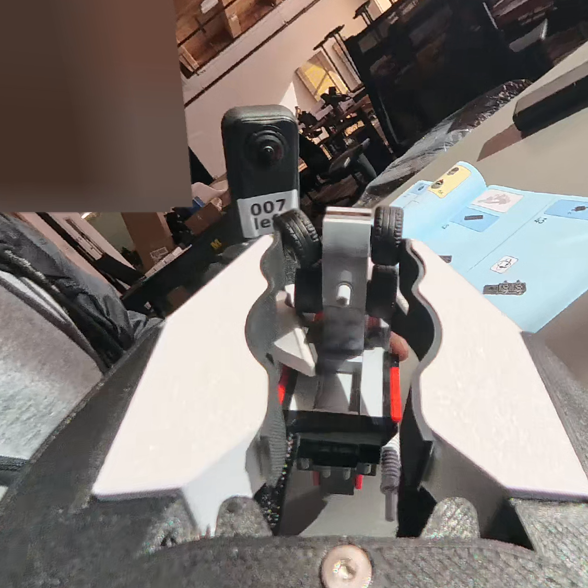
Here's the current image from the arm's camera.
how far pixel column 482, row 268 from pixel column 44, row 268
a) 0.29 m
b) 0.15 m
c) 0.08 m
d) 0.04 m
a

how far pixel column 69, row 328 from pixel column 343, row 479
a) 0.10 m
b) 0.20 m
b

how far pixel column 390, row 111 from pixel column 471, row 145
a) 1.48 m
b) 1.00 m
b

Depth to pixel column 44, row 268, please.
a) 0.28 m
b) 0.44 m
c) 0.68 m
a

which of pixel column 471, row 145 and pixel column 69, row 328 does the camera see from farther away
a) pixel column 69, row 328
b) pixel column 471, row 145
b

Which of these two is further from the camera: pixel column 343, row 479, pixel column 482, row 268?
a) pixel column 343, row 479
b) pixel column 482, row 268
b

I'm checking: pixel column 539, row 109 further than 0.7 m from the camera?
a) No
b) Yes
a

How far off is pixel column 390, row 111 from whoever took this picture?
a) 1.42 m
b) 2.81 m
a

